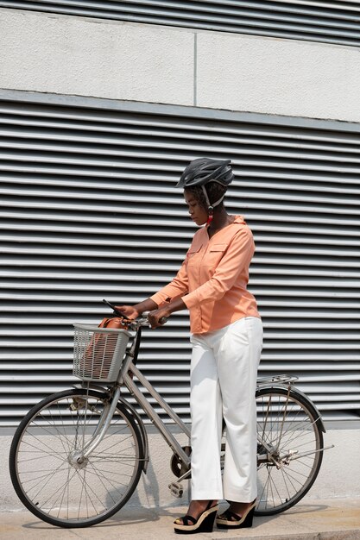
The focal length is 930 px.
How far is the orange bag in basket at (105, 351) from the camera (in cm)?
550.4
